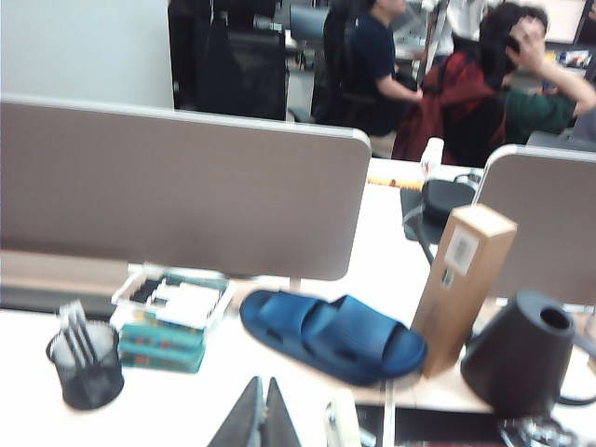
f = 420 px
Looking through the camera, the spot at pixel (275, 399) is about 8.7 cm away.
The spot at pixel (498, 365) appears at a camera distance of 63.9 cm.
Weighing the spot at pixel (481, 33) against the spot at pixel (471, 399) for camera distance, the nearer is the spot at pixel (471, 399).
From the spot at pixel (498, 365) to the spot at pixel (481, 33) it is 121.9 cm.
The straight-line distance between the spot at pixel (275, 399) and the spot at pixel (438, 235) is 104.4 cm.
The spot at pixel (426, 303) and the spot at pixel (362, 228) differ in depth, and the closer of them is the spot at pixel (426, 303).
In this image, the depth of the spot at pixel (438, 235) is roughly 107.2 cm.
From the spot at pixel (426, 303) to the spot at pixel (471, 399) it is 17.0 cm.
